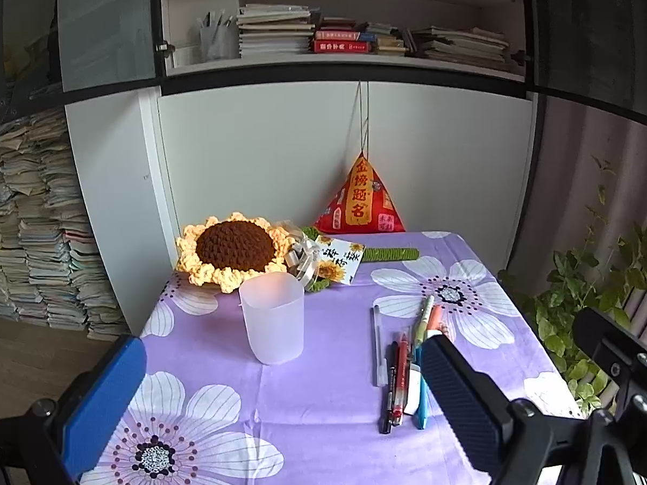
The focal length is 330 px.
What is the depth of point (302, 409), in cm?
33.4
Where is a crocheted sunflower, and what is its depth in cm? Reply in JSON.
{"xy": [227, 252], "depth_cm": 51.7}
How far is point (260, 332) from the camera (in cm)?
37.2
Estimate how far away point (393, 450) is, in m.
0.278
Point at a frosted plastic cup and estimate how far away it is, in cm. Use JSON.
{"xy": [278, 313], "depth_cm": 35.7}
